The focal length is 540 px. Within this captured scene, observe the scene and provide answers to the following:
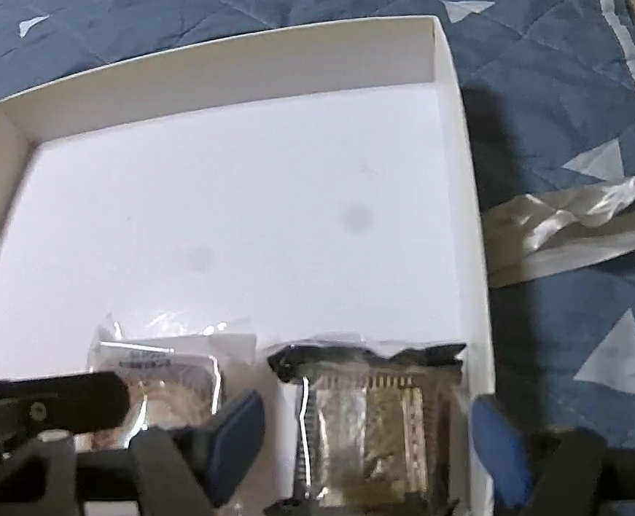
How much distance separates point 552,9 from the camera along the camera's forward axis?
0.350m

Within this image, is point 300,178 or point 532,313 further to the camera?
point 300,178

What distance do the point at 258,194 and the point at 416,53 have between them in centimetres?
12.7

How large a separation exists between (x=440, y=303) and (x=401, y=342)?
2.8cm

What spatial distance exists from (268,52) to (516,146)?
0.529 feet

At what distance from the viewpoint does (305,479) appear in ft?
0.636

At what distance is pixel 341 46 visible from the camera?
1.012 ft

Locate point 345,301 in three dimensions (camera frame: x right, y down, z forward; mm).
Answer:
(14, 22, 267)

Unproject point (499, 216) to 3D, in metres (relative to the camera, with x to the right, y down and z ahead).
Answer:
(0.094, -0.023, 0.269)

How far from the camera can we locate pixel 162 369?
9.08 inches

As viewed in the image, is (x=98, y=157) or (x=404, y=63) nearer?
(x=404, y=63)

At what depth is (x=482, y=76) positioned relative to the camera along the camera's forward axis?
328mm

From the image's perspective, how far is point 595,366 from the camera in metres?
0.217

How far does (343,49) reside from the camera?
0.311 m

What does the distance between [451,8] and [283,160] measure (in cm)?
18.5

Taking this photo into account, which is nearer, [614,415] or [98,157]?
[614,415]

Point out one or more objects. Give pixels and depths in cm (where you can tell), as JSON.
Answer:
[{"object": "clear wrapper", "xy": [167, 375]}, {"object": "white ribbon", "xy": [589, 221], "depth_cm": 24.5}, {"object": "dark-wrapped snack", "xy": [370, 432], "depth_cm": 19.5}, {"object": "white shallow box", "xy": [455, 126]}]

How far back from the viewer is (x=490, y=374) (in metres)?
0.185
